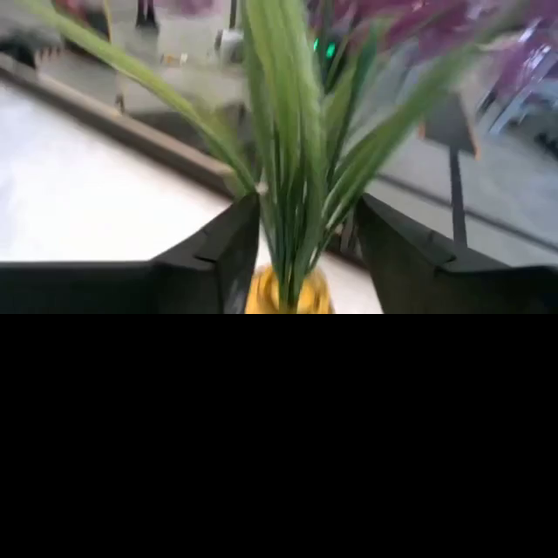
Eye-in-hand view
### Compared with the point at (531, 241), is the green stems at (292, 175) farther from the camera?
no

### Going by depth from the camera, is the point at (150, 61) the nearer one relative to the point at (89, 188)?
no

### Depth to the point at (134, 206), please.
29.3 centimetres

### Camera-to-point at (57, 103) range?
39.3 centimetres

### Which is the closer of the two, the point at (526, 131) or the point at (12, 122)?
the point at (12, 122)

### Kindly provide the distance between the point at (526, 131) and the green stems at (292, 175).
382.2 centimetres

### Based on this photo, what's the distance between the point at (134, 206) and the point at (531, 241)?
216.0 centimetres

